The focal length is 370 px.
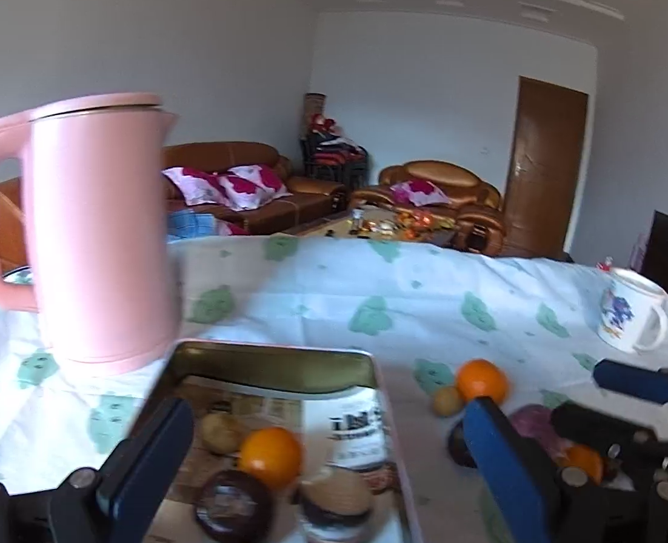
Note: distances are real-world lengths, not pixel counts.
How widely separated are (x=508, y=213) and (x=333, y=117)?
96.86 inches

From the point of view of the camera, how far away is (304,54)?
4.156m

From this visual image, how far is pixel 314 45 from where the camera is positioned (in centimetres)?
428.8

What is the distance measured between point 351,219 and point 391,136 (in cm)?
249.1

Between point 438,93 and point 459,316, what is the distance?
166.73 inches

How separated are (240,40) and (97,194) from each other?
3.731m

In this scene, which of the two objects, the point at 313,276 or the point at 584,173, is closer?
the point at 313,276

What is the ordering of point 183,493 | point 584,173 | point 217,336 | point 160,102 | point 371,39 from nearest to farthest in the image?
point 183,493 < point 160,102 < point 217,336 < point 584,173 < point 371,39

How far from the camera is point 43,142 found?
0.198m

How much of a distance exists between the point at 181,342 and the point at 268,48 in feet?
13.674

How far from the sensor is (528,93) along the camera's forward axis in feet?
11.575

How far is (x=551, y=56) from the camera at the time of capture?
10.688 ft

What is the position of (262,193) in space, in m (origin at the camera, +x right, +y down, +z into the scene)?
(-0.563, -0.629, 2.873)

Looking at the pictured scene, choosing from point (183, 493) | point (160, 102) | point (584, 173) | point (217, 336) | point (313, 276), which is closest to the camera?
point (183, 493)

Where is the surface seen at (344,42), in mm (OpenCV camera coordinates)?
(140, -2978, 4138)

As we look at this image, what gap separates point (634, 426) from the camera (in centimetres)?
10.5

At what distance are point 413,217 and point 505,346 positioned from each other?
1.933m

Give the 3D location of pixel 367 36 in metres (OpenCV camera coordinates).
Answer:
(0.434, -3.000, 4.010)

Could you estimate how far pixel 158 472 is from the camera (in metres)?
0.077

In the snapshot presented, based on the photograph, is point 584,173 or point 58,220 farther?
point 584,173

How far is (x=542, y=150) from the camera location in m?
3.660

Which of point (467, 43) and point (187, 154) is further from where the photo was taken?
point (467, 43)

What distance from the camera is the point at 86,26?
1665 millimetres
